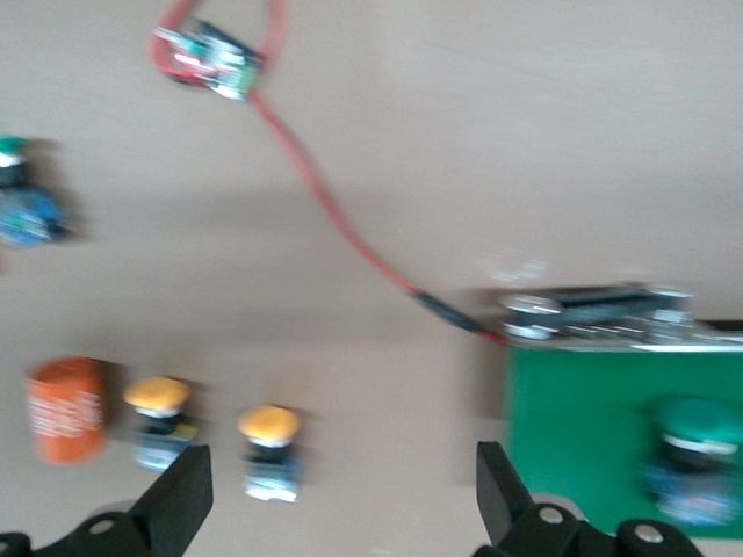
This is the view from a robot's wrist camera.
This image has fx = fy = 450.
> Would the gripper still be short of the orange cylinder at pixel (70, 409) after advancing 0.09m in the direction it points? Write 1 for yes and 0 for no.
1
> Horizontal alignment with the conveyor belt at pixel (604, 431) requires moving which way, left or right?
right
> Along the approach axis only, how far from the fingertips to the green-capped button at pixel (693, 447), in m?
0.129m
> Along the direction of approach, how far does the conveyor belt at pixel (604, 431) lie ahead of the tips, in m?
0.133m
> Test item: indicate whether the orange cylinder at pixel (70, 409) is located left or right of the gripper.
left
